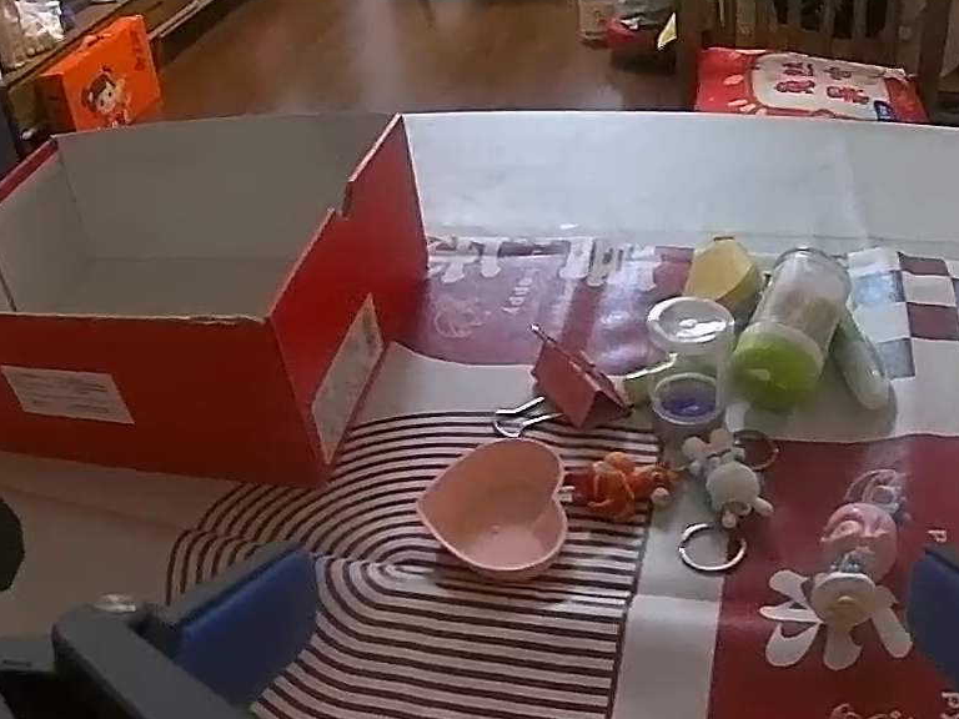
To wedge a folded napkin into the gap between the red binder clip and the yellow cup, which side of the yellow cup should it go against, from the camera's view: right or left? Answer: left
A bar sliding in from the right side of the image would reach which one last, the yellow cup or the red binder clip? Answer: the red binder clip
With y measured downward from the top of the image, whose center has the lower y number, the pink figurine or the green-capped bottle at x=793, y=333? Answer: the green-capped bottle
